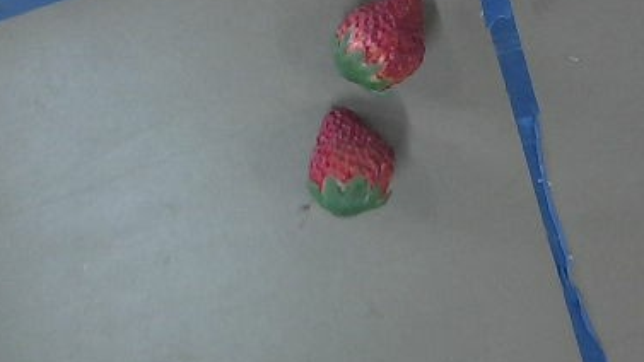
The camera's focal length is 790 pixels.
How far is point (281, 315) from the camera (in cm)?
32.2
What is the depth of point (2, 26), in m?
0.29
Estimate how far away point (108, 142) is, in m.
0.30
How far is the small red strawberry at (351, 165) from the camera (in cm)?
28.7
